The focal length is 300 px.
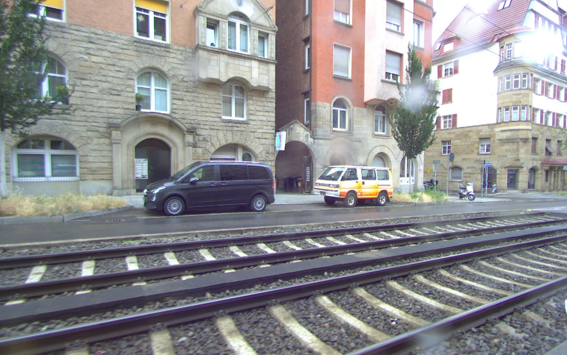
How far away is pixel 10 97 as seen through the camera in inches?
350

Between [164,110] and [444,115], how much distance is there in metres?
37.4

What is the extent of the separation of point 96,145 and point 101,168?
0.98m

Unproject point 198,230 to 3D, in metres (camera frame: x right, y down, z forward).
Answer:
(-1.97, 1.18, 7.06)

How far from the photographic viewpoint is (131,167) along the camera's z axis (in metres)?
14.1

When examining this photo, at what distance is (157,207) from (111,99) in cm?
624

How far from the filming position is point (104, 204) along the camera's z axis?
10.6 m

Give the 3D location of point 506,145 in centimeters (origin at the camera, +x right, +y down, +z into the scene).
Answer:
(2470, -342, 3375)

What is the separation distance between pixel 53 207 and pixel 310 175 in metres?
13.6

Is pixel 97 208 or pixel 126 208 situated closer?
pixel 97 208

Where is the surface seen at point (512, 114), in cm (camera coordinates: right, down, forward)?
(2497, -663, 3319)

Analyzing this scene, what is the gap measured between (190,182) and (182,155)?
4.93 m

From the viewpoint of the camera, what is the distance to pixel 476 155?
36.5 meters

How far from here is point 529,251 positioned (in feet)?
22.3

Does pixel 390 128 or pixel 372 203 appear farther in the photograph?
pixel 390 128

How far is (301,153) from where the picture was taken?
20.5 metres

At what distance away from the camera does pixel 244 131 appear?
55.0 feet

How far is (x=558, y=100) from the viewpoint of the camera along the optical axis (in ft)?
126

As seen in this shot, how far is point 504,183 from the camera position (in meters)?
34.7

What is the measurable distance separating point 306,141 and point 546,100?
1394 inches

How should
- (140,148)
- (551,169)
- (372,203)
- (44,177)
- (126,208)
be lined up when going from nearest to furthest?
(126,208), (44,177), (140,148), (372,203), (551,169)

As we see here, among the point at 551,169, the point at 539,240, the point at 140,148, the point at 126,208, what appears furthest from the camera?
the point at 551,169

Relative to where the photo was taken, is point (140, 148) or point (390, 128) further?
point (390, 128)
